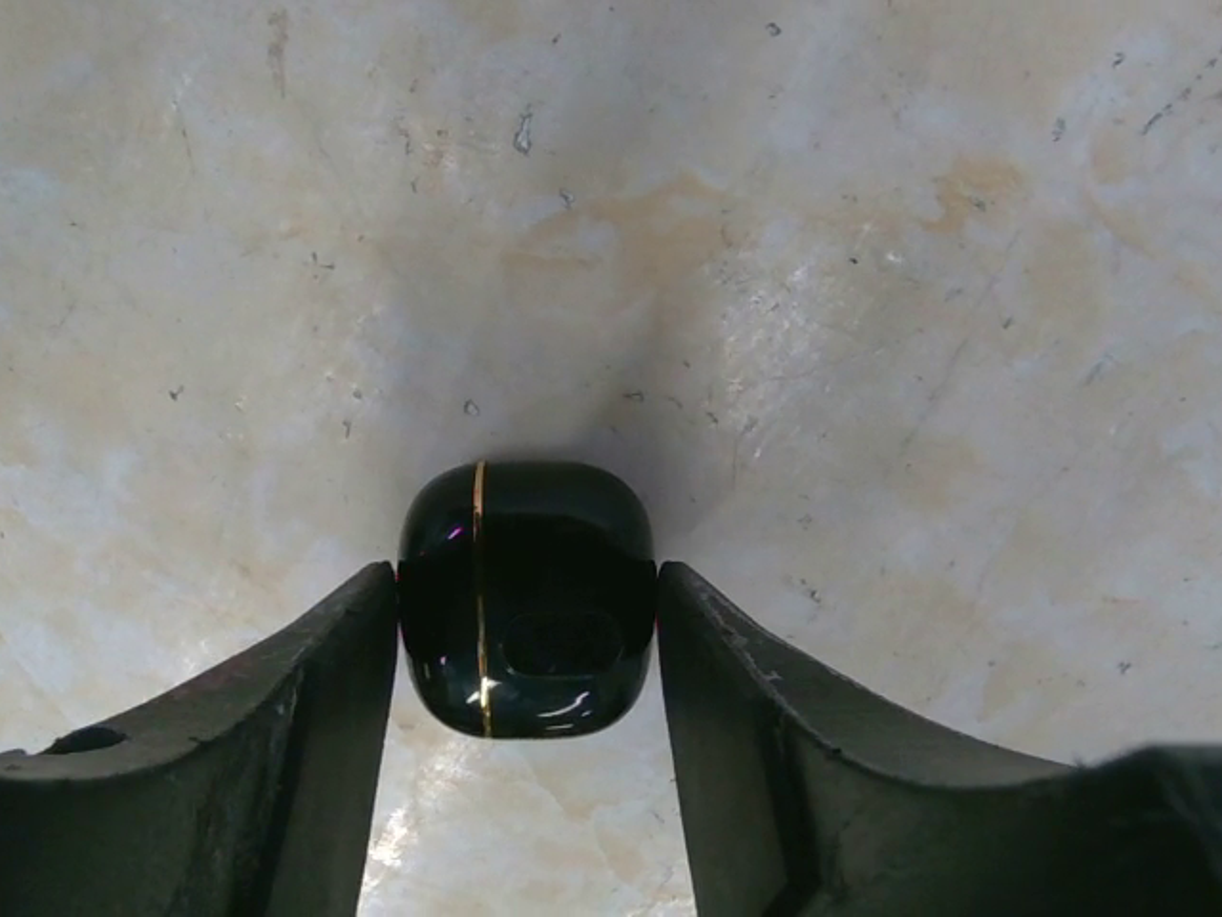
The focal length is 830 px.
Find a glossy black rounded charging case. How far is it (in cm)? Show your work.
Location: (527, 545)
Endpoints: (526, 463), (526, 736)
Span in the image = 736 - 463 = 273 px
True span ≈ 4.8 cm
Depth = focal length * true span / span in the image = 830 * 4.8 / 273 = 14.6 cm
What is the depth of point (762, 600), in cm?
16.2
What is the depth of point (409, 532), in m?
0.141
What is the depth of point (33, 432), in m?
0.150
